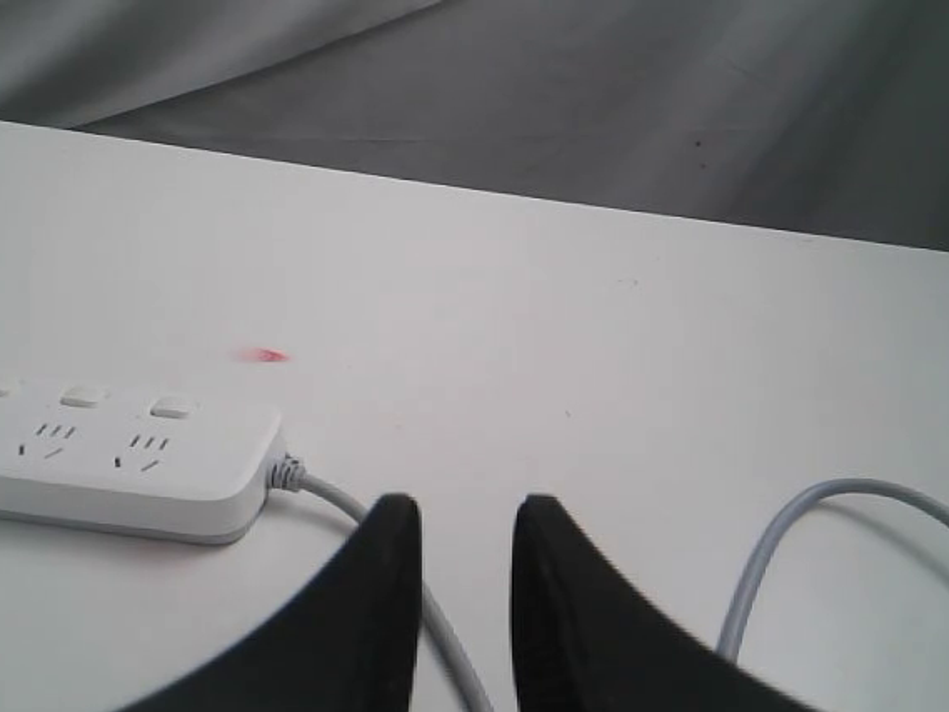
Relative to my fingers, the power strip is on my left.
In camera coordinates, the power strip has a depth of 13.8 inches.
